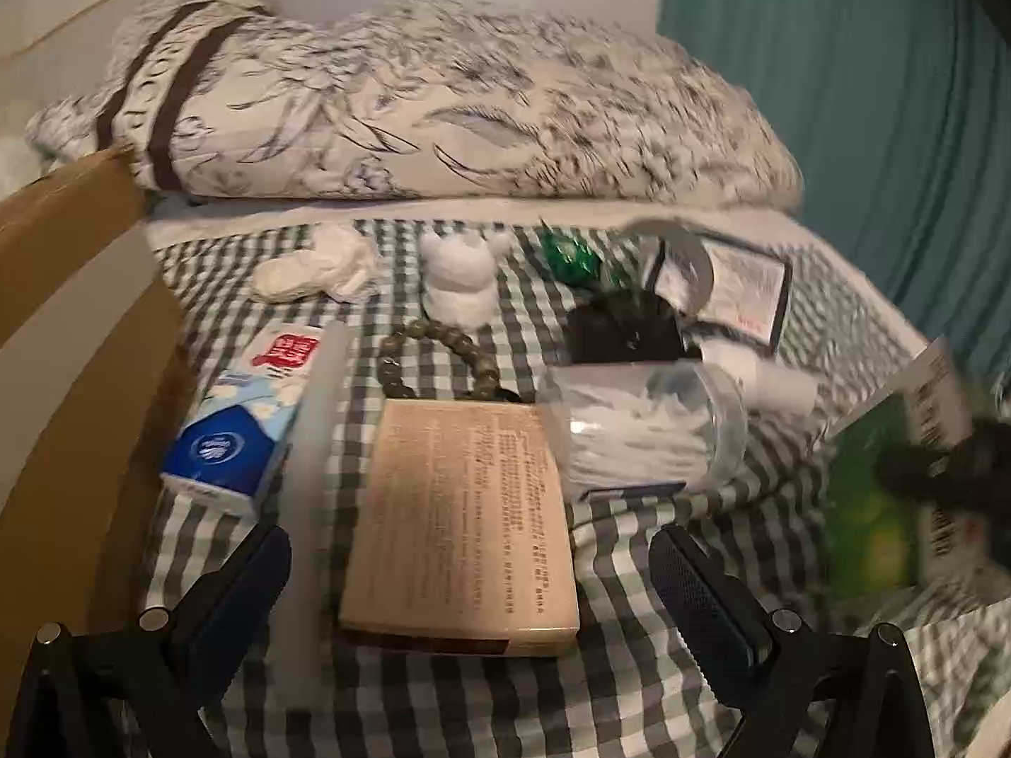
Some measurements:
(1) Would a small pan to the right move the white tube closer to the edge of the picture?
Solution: yes
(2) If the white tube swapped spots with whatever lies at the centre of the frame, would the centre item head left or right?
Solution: left
